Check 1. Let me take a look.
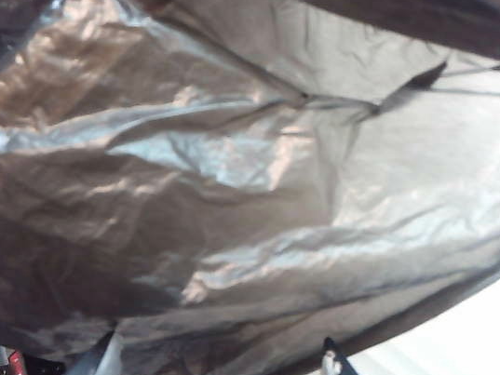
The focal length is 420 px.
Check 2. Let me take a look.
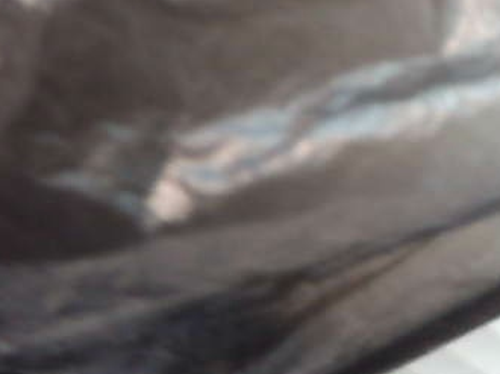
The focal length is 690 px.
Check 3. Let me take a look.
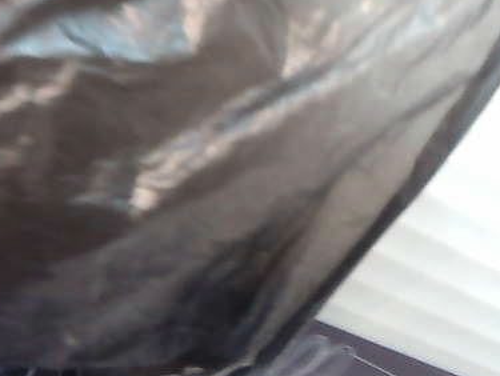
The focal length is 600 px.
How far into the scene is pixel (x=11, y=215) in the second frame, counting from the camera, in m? 0.079 m
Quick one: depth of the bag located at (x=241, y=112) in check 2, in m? 0.069 m
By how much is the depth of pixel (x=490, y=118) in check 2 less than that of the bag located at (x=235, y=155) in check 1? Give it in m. 0.020 m
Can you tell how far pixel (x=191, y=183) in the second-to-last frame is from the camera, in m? 0.072 m
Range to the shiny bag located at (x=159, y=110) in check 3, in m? 0.095 m
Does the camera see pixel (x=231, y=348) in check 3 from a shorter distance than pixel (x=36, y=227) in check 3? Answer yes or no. No
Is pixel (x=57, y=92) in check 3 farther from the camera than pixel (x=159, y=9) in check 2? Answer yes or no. Yes
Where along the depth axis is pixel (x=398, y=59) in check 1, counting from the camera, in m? 0.080 m
